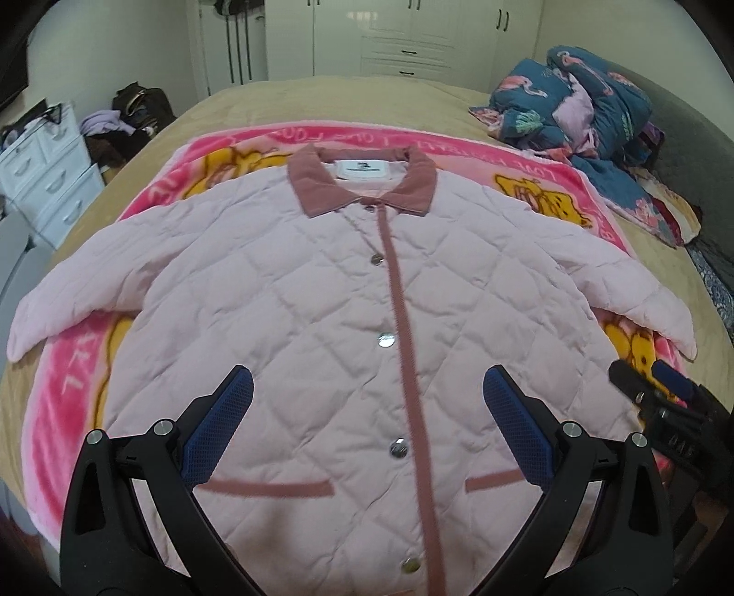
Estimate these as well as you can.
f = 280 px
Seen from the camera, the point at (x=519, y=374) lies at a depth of 23.0cm.
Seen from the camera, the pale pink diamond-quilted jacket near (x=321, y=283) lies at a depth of 28.7cm.
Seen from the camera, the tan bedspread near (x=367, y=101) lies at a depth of 84.8cm.
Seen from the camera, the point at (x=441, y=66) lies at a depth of 181.9cm.
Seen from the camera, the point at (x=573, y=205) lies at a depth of 48.2cm.
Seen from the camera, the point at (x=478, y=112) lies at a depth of 85.1cm.
